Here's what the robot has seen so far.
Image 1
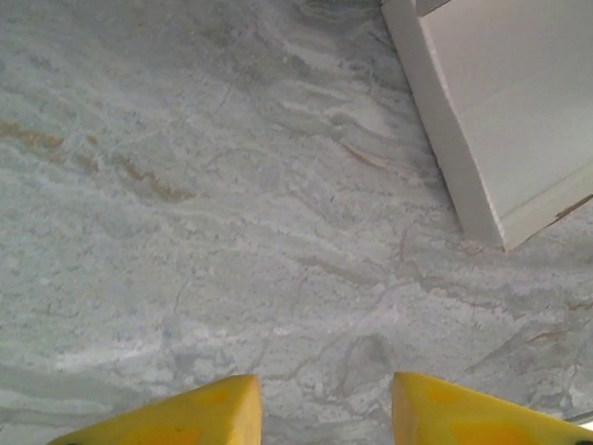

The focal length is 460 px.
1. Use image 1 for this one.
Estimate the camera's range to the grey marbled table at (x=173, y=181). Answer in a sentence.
Along the camera's viewing axis, the grey marbled table at (x=173, y=181) is 19.8 centimetres out.
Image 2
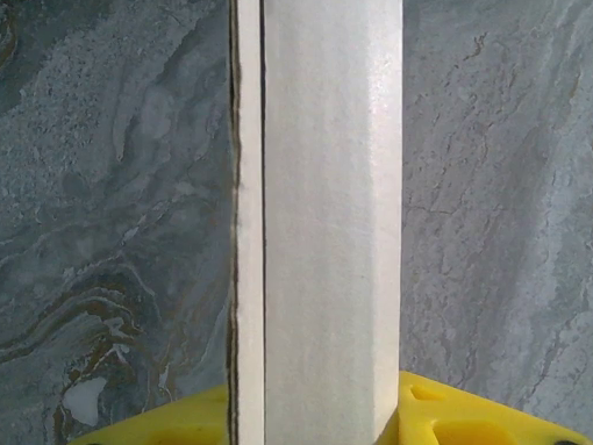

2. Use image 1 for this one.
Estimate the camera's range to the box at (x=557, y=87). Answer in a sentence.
The box at (x=557, y=87) sits 26.0 centimetres from the camera.
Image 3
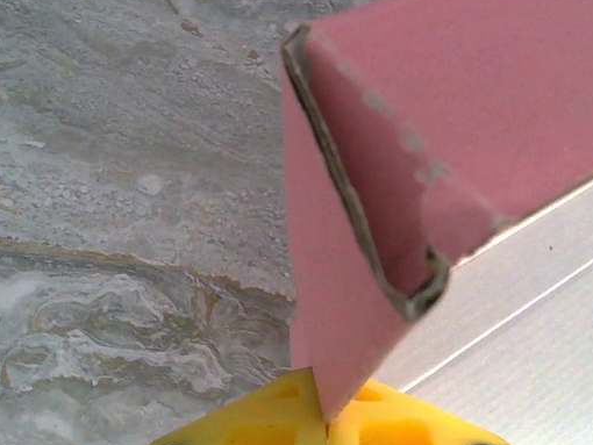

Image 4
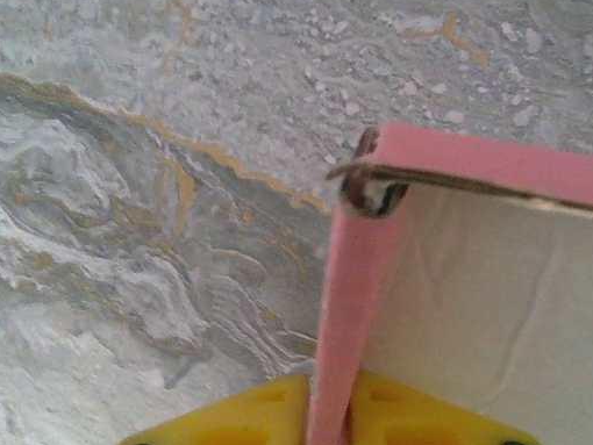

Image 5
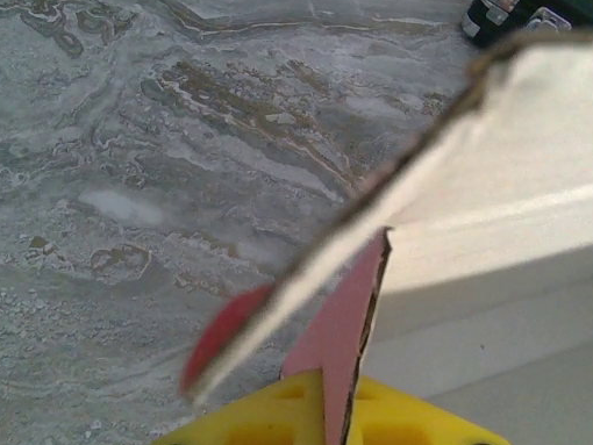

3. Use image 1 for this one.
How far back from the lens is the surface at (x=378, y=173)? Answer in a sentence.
From the lens, the surface at (x=378, y=173) is about 22.9 centimetres away.
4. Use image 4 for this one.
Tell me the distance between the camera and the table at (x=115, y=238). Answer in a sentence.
The scene depth at the table at (x=115, y=238) is 13.0 centimetres.
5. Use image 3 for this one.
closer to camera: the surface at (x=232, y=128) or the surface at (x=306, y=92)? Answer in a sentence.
Of the surface at (x=232, y=128) and the surface at (x=306, y=92), the lower depth value goes to the surface at (x=306, y=92).
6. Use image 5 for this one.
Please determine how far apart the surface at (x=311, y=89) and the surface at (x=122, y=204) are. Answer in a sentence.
The distance of the surface at (x=311, y=89) from the surface at (x=122, y=204) is about 12.9 centimetres.
